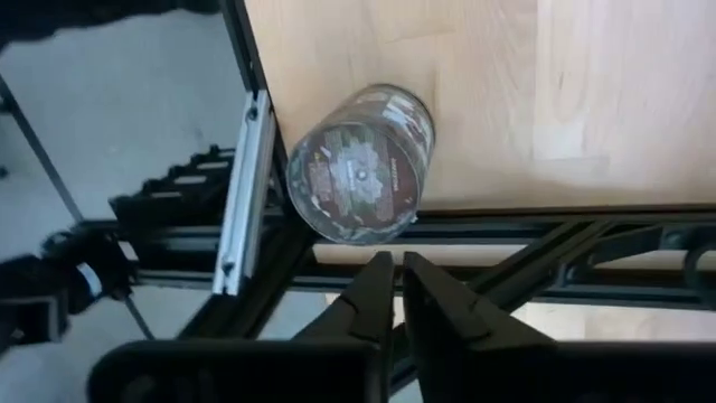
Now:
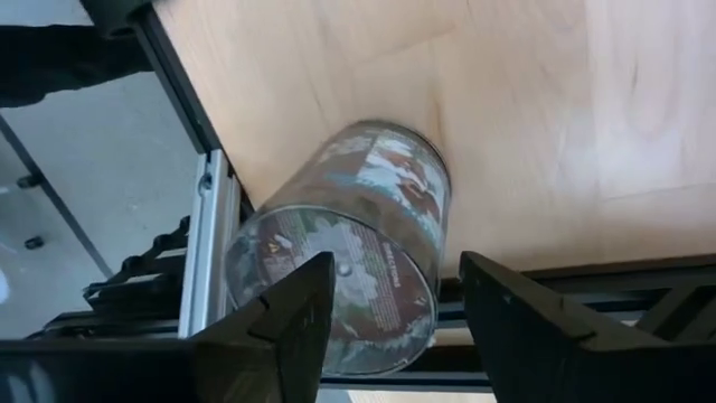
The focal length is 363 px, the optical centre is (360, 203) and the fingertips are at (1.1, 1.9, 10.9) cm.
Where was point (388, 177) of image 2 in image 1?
[400, 118]
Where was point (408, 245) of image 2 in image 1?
[410, 156]
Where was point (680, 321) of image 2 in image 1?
[561, 238]
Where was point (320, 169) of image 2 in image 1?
[356, 107]
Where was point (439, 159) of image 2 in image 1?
[429, 117]
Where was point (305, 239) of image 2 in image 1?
[341, 151]
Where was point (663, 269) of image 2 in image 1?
[563, 213]
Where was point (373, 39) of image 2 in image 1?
[397, 27]
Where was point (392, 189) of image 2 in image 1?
[402, 125]
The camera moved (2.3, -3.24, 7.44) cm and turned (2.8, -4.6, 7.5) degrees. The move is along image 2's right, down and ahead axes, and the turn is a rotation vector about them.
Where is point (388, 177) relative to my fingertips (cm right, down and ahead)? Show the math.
In image 1: (400, 118)
Lens distortion: small
Corrected for the turn = (400, 118) rotated by (-2.8, 4.6, -7.5) degrees = (419, 129)
Parallax in y = 129 - 177 = -48 px
Pixels from centre = 129 - 203 = -74 px
Depth = (focal length · move down - pixels from centre · move ahead) / parallax = (363 · (-3.24) - (-74) · 7.44) / (-48) = (-1176.12 - (-550.56)) / (-48) = -625.56 / (-48) = 13.0 cm
Right of the camera = (x - centre x) · depth / focal length = (388 - 360) · 13.0 / 363 = 1.0 cm
Down from the camera = (y - centre y) · depth / focal length = (177 - 203) · 13.0 / 363 = -0.9 cm
Offset = (right, down, depth) - fingertips = (1.0, -0.9, 13.0) - (1.1, 1.9, 10.9) = (-0.1, -2.8, 2.1) cm
Between the fingers? no
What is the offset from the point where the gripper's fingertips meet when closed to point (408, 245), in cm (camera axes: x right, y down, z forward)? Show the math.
In image 1: (410, 156)
Lens distortion: small
Corrected for the turn = (410, 156) rotated by (-2.8, 4.6, -7.5) degrees = (434, 165)
Parallax in y = 165 - 245 = -80 px
Pixels from centre = 165 - 203 = -38 px
Depth = (focal length · move down - pixels from centre · move ahead) / parallax = (363 · (-3.24) - (-38) · 7.44) / (-80) = (-1176.12 - (-282.72)) / (-80) = -893.4 / (-80) = 11.2 cm
Right of the camera = (x - centre x) · depth / focal length = (408 - 360) · 11.2 / 363 = 1.5 cm
Down from the camera = (y - centre y) · depth / focal length = (245 - 203) · 11.2 / 363 = 1.3 cm
Offset = (right, down, depth) - fingertips = (1.5, 1.3, 11.2) - (1.1, 1.9, 10.9) = (0.4, -0.6, 0.3) cm
Between the fingers? yes
